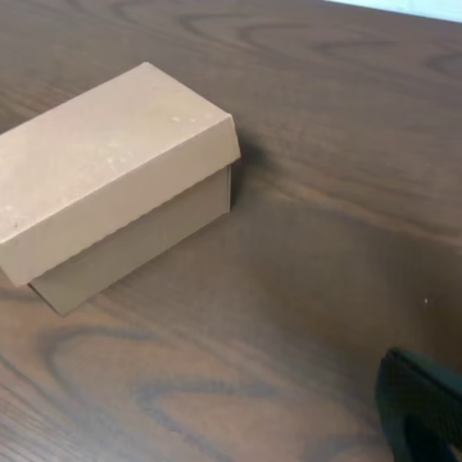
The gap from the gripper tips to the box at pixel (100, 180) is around 215 mm.
